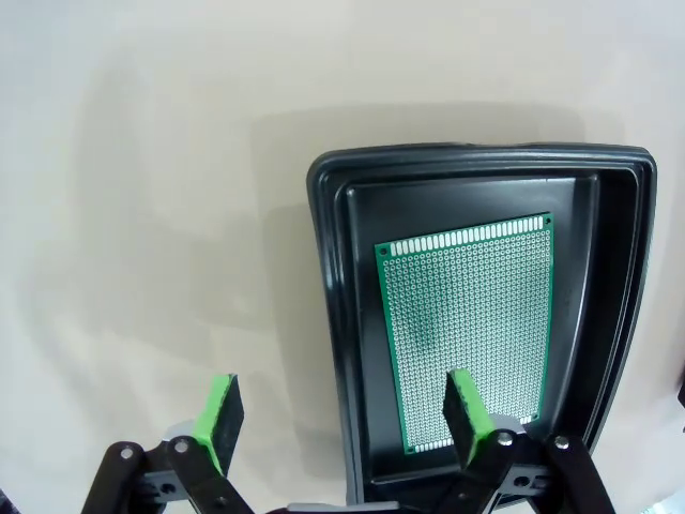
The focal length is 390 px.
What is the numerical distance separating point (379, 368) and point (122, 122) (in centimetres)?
15.3

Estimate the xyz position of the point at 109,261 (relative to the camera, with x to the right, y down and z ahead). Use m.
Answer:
(-0.103, 0.000, 0.150)

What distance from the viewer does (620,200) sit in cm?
13.6

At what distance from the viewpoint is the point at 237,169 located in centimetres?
14.1

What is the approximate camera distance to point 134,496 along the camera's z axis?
0.301 ft

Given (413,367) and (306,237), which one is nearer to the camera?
(306,237)

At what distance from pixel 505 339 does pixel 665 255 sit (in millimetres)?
112

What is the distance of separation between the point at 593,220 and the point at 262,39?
0.161m

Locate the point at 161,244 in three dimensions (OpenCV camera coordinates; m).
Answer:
(-0.075, -0.007, 0.149)

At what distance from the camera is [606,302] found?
15.3 cm

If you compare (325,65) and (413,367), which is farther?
(413,367)

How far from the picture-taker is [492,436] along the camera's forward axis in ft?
0.346

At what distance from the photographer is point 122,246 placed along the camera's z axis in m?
0.148

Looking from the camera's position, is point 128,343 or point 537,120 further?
point 128,343

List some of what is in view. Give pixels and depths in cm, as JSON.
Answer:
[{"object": "green BCB", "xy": [467, 327], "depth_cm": 16.7}]

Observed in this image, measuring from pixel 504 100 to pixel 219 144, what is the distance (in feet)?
0.370

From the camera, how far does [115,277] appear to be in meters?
0.152

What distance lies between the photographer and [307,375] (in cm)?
17.2
